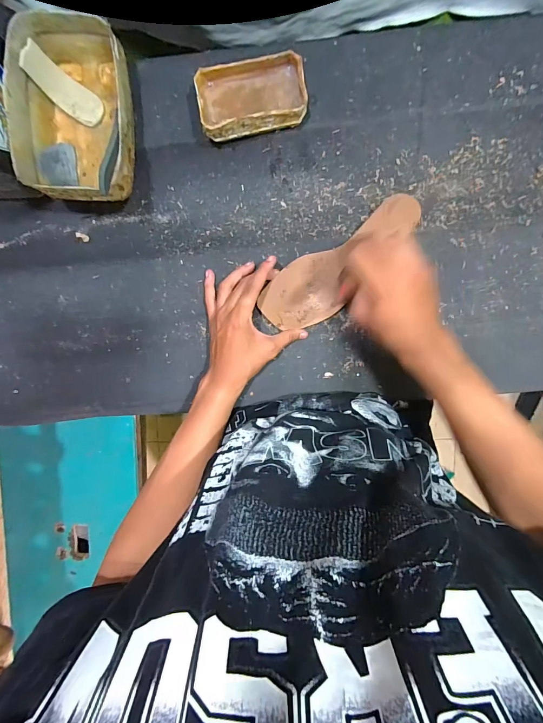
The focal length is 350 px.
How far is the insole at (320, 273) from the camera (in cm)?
45.8
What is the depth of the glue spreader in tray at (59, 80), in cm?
41.9
